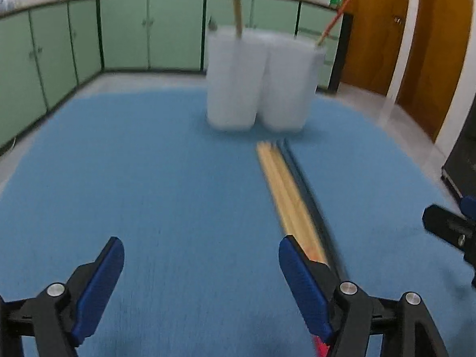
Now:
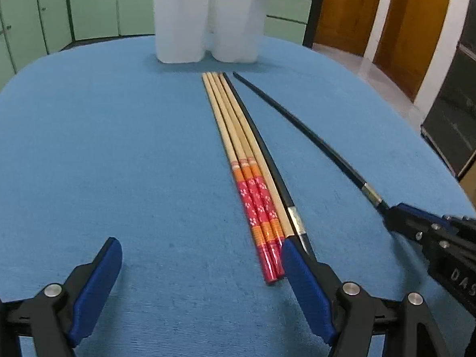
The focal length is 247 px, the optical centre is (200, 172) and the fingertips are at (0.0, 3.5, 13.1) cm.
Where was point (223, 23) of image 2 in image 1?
[277, 90]
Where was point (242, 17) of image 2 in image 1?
[296, 85]
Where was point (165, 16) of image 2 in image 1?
[220, 79]
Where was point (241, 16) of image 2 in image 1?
[295, 84]
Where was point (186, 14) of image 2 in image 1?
[242, 80]
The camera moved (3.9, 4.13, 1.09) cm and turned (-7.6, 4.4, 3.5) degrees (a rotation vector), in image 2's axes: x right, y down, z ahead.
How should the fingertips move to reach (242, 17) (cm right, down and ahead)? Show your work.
In image 1: (296, 85)
Lens distortion: too large to triangulate
Depth by eye ≈ 26.3 cm
Right of the camera ≈ 5.3 cm
Down from the camera ≈ -19.5 cm
From the fingertips = (right, down, depth) - fingertips = (5.3, -19.5, 26.3) - (0.0, 3.5, 13.1) = (5.3, -23.0, 13.2) cm
Would closing now pinch that exact spot? no
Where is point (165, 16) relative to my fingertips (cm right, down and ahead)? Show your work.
In image 1: (220, 79)
Lens distortion: too large to triangulate
Depth by eye ≈ 25.2 cm
Right of the camera ≈ -4.3 cm
Down from the camera ≈ -18.7 cm
From the fingertips = (right, down, depth) - fingertips = (-4.3, -18.7, 25.2) - (0.0, 3.5, 13.1) = (-4.3, -22.2, 12.1) cm
Would closing now pinch that exact spot? no
